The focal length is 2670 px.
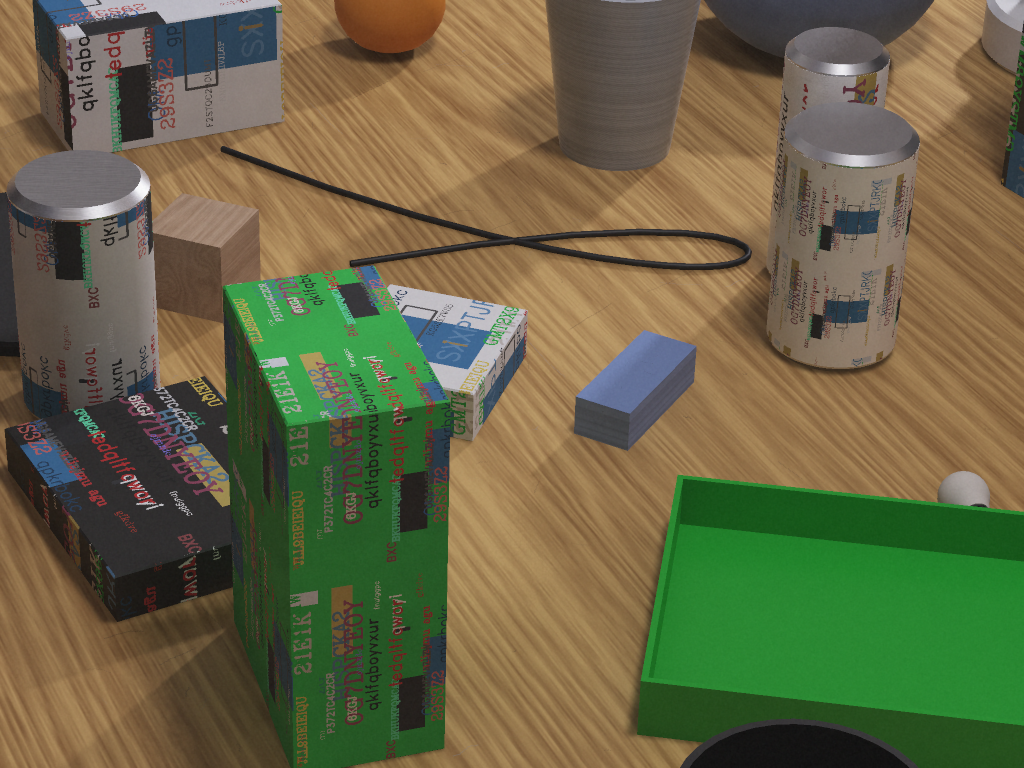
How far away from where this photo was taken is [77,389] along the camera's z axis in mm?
1261

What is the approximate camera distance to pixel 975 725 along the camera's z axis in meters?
1.070

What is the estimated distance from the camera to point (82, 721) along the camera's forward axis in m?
1.097

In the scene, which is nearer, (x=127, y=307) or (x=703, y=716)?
(x=703, y=716)

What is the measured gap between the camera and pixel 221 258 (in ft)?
4.427

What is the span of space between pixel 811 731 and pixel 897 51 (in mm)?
810

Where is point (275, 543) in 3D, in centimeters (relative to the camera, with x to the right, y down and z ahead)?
(-9.2, 6.2, 103.6)

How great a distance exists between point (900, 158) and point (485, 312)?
21.8 centimetres

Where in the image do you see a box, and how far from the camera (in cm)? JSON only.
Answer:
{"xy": [338, 515], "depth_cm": 101.0}

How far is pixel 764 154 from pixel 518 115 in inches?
5.85

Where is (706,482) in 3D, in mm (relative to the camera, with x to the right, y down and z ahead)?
(88, 45, 1209)

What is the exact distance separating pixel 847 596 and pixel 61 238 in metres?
0.390

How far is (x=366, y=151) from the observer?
1.536 m

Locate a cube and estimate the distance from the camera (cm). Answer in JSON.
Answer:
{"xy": [203, 254], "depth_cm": 135.1}

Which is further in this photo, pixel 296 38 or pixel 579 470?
pixel 296 38

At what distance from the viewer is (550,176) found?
151.6cm

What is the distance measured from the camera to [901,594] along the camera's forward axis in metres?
1.181

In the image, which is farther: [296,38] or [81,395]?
[296,38]

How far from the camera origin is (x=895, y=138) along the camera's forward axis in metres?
1.297
